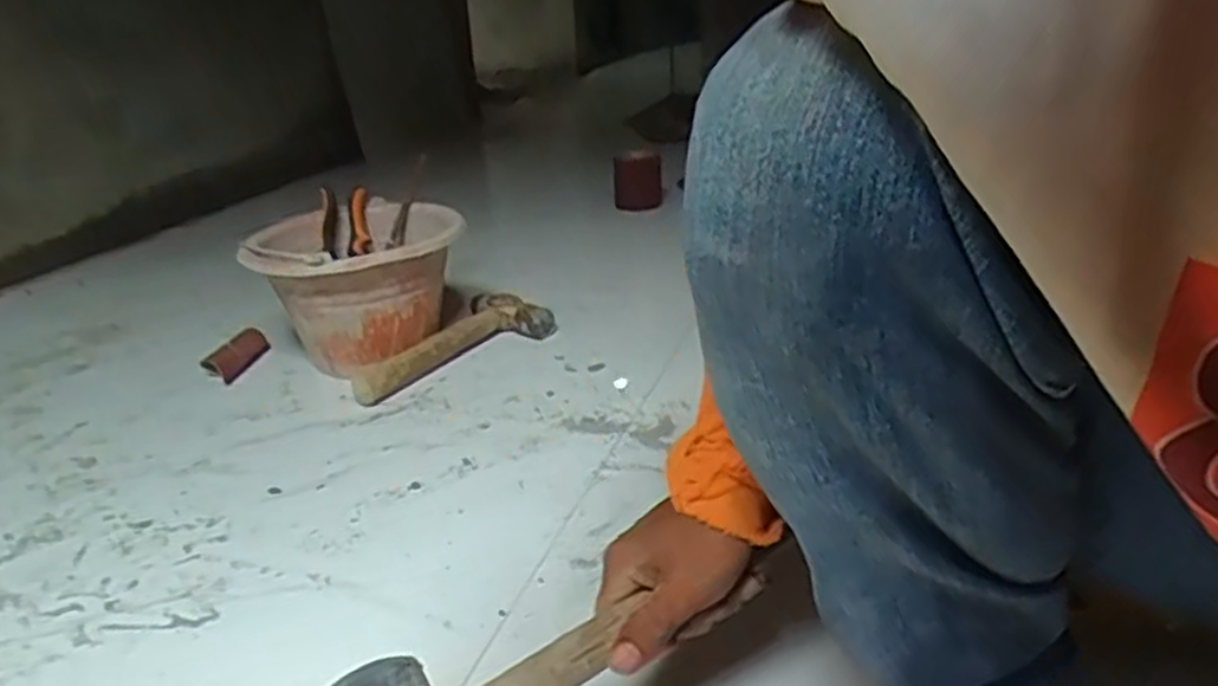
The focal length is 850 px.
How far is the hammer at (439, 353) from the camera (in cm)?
102.4
